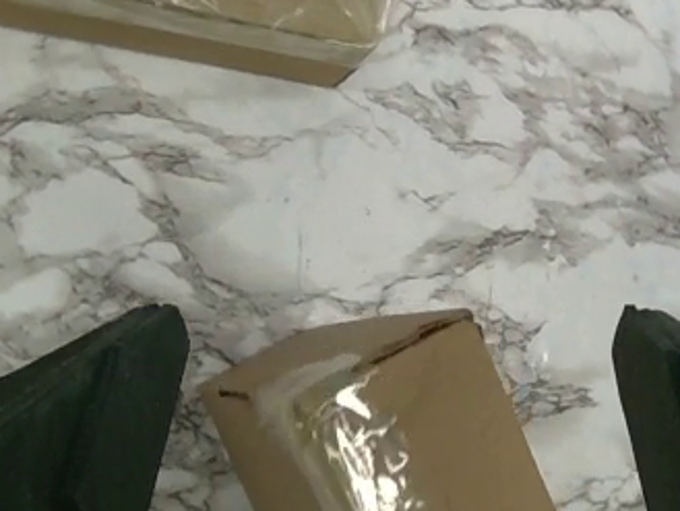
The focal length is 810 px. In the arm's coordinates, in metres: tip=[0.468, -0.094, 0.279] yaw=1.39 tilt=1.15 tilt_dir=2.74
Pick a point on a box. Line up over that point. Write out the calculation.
Box: pixel (371, 433)
Going straight down, the gripper lands at: (181, 381)
Offset right in the picture ≈ 0.021 m
Offset up in the picture ≈ -0.020 m
Picture right, in the arm's axes = (cos(yaw), sin(yaw)) = (cos(1.39), sin(1.39)) = (0.180, 0.984)
Picture up, in the arm's axes = (-sin(yaw), cos(yaw)) = (-0.984, 0.180)
Move = offset right × picture right + offset up × picture up = 0.021 × (0.180, 0.984) + (-0.020) × (-0.984, 0.180) = (0.023, 0.017) m
Goal = tip + move = (0.468, -0.094) + (0.023, 0.017) = (0.491, -0.077) m
Distance to move = √(0.023² + 0.017²) = 0.029 m
Lined up before the move (within 0.02 m)? 0.029 ≥ 0.02, so no
